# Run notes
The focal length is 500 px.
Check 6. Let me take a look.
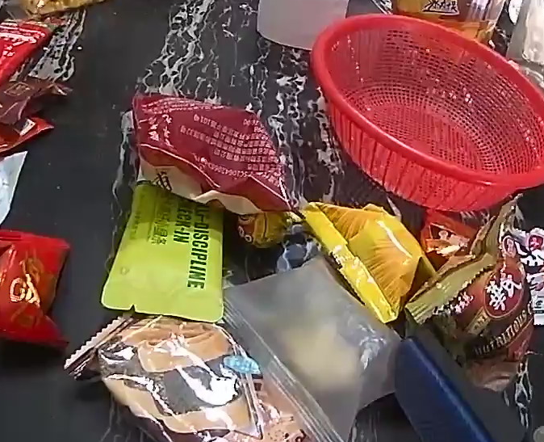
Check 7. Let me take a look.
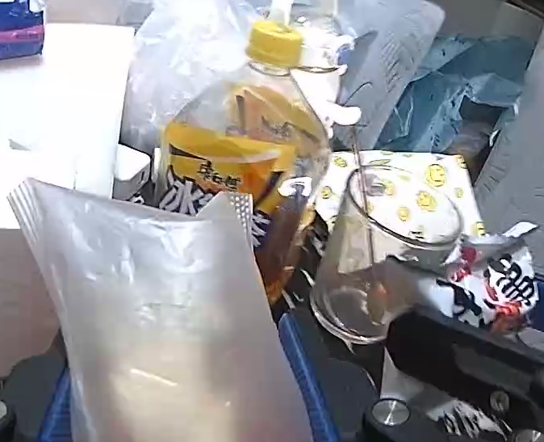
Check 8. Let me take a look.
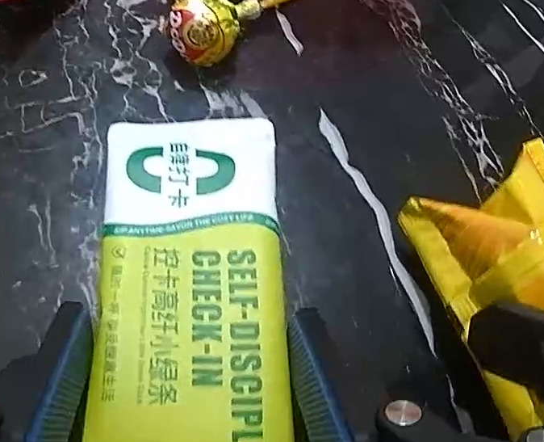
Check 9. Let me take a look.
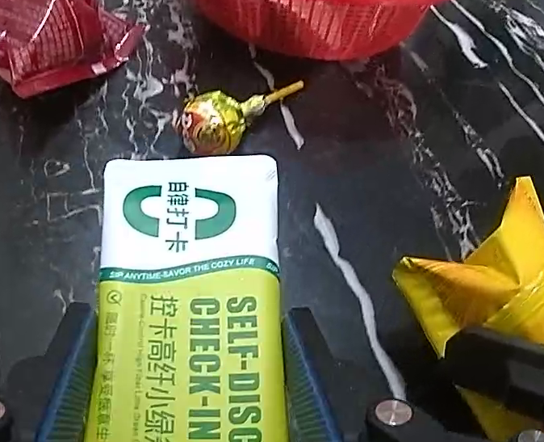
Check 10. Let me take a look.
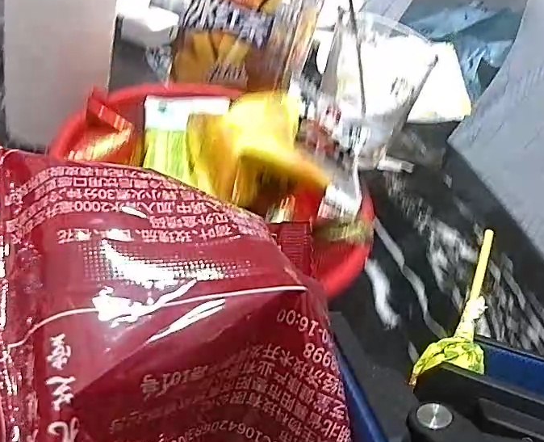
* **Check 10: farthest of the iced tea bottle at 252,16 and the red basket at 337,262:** The iced tea bottle.
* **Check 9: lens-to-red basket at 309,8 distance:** 21.0 cm.
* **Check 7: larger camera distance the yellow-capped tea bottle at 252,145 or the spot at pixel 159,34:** The spot at pixel 159,34.
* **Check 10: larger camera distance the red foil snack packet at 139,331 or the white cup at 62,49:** The white cup.
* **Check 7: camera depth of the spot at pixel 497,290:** 15.8 cm.
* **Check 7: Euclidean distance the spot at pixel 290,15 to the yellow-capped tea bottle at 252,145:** 23.8 cm.
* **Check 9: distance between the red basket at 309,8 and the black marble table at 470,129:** 10.8 cm.
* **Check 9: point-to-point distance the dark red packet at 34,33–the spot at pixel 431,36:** 24.5 cm.
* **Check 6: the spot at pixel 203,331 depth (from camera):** 20.7 cm.
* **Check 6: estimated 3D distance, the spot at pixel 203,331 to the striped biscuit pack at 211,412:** 3.7 cm.
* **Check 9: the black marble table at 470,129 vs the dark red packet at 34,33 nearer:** The dark red packet.
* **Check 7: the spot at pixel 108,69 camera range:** 41.0 cm.
